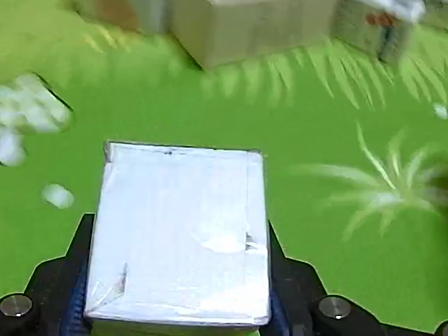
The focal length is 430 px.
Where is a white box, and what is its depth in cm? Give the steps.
Pixel: (180, 237)
Opposite edges: (92, 237), (269, 248)
Apparent span = sqrt((269 - 92)^2 + (248 - 237)^2) = 177 px
Physical span: about 4.1 cm
Distance from the camera = focal length * physical span / apparent span = 430 * 4.1 / 177 = 10.0 cm
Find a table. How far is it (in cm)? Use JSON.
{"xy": [248, 120], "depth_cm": 22.4}
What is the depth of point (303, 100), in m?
0.238
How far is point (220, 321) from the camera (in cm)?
8.3
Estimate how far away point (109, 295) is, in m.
0.087
